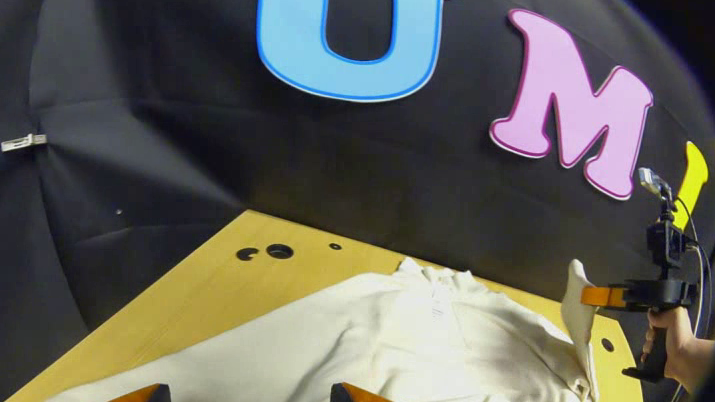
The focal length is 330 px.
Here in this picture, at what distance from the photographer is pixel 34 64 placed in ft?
1.13

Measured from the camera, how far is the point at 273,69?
1.615ft

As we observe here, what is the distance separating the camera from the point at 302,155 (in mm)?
595

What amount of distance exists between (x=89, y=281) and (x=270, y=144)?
1.856ft

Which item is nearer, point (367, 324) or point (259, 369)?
point (259, 369)

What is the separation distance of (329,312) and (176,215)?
0.46 m

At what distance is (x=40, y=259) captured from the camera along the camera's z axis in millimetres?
424

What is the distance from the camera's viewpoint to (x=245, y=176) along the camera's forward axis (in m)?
0.65

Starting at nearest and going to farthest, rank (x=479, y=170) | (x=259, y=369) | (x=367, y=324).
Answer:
1. (x=259, y=369)
2. (x=367, y=324)
3. (x=479, y=170)

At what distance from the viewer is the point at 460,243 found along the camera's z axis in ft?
2.10

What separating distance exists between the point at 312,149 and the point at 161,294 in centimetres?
38.8

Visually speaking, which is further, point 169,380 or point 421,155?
point 421,155

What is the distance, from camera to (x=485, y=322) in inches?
19.85

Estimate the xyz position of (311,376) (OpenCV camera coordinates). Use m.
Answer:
(-0.042, 0.234, 0.325)

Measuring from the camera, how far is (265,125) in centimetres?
56.8

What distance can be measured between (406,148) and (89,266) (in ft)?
2.43

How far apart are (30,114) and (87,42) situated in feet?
0.72

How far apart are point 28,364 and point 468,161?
1.07m

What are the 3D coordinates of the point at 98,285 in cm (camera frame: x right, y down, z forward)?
(-60.6, 21.6, 55.2)

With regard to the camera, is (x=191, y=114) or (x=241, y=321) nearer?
(x=241, y=321)

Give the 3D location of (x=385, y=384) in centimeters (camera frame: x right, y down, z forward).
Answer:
(5.2, 25.0, 33.9)

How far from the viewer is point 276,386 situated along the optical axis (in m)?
0.30

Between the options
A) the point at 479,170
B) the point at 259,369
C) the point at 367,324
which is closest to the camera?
the point at 259,369
